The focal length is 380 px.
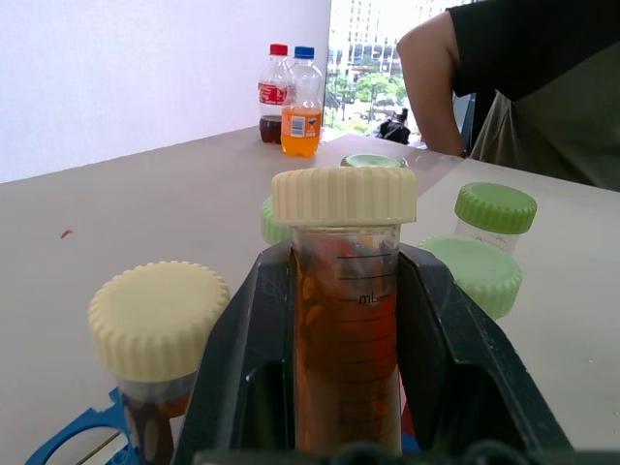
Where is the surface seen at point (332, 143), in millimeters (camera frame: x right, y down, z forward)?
(47, -184, 775)

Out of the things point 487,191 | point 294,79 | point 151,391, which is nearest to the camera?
point 151,391

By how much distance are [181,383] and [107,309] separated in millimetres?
30

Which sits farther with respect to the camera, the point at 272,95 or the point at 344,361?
the point at 272,95

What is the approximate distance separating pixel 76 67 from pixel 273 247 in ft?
2.279

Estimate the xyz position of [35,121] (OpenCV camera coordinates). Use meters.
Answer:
(-0.427, -0.176, 0.586)

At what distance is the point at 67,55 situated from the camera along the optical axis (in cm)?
59.6

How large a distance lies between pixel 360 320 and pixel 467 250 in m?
0.087

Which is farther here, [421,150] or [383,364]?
[421,150]

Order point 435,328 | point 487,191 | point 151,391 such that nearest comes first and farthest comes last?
point 435,328 < point 151,391 < point 487,191

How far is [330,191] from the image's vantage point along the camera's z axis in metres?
0.078

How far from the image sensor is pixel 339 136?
838mm

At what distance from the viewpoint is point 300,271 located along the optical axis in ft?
0.289

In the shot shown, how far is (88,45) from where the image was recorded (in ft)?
2.025

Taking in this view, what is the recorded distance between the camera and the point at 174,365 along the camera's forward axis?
0.330 ft

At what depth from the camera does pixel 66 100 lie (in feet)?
2.013

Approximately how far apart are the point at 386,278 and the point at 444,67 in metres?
0.818

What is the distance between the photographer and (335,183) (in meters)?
0.078

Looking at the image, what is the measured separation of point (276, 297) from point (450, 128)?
0.849 m

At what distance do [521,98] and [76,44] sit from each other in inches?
33.04

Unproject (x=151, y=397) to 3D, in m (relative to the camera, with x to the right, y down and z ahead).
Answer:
(-0.046, 0.047, 0.110)

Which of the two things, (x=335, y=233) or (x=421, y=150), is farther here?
(x=421, y=150)

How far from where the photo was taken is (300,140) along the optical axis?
0.655m
